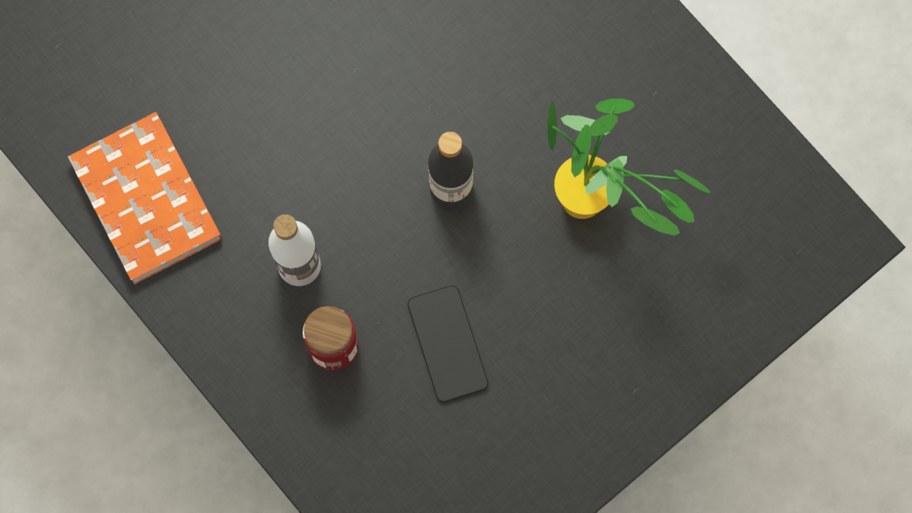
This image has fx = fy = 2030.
[request] Which of these is bigger in the real scene: the book or the phone?
[A] the book
[B] the phone
[reply] A
[request] Estimate the camera's range to the bottle @ (294, 251).
[A] 405 cm
[B] 266 cm
[reply] B
[request] Quick one: is the jar under 9 cm wide?
[A] No
[B] Yes
[reply] B
[request] What's the minimum gripper opening that fits around the phone?
[A] 7 cm
[B] 27 cm
[C] 52 cm
[D] 14 cm
[reply] A
[request] Tell me how wide the book is.
[A] 14 cm
[B] 8 cm
[C] 5 cm
[D] 3 cm
[reply] A
